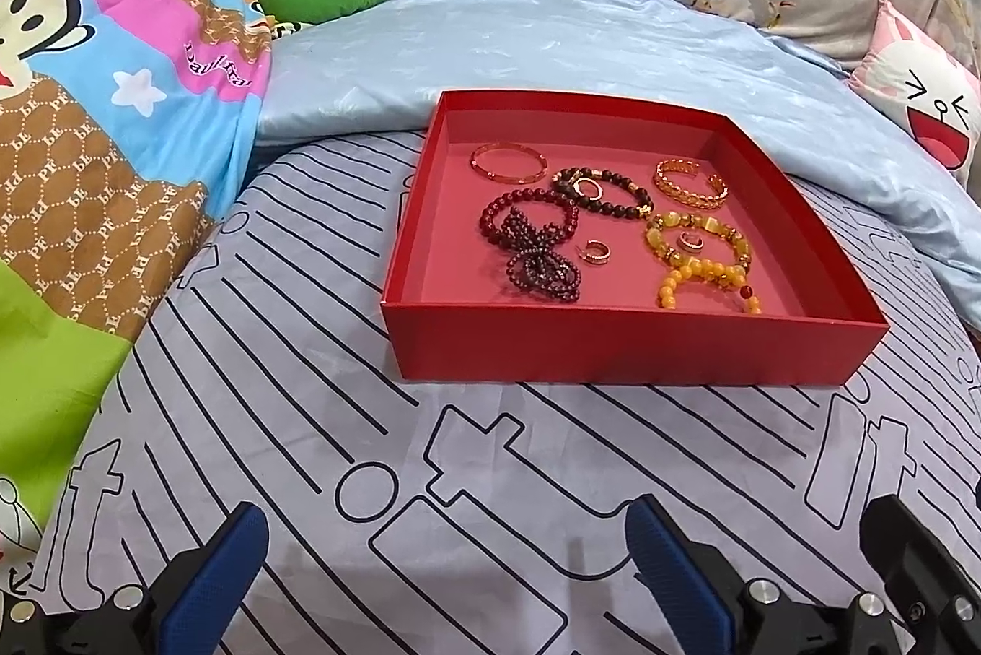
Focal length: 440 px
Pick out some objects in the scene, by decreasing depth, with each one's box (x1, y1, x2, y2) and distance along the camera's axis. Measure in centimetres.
1. gold ring: [578, 240, 611, 265], 24.0 cm
2. red box: [382, 90, 888, 386], 15.8 cm

